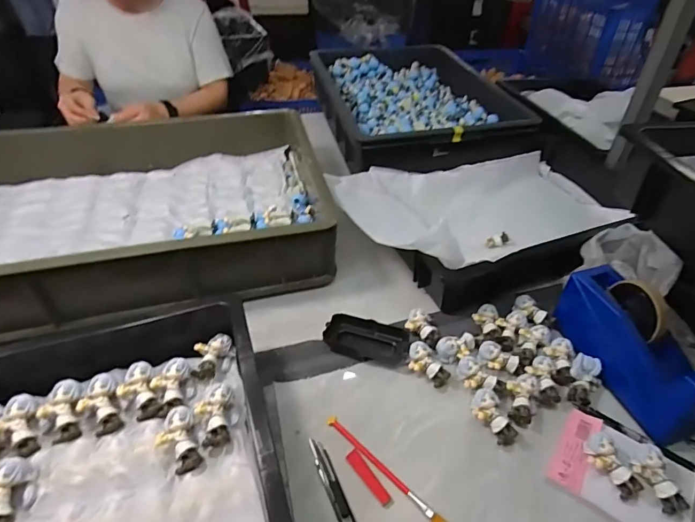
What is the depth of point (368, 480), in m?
0.451
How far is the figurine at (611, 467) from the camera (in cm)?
44.9
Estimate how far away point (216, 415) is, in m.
0.435
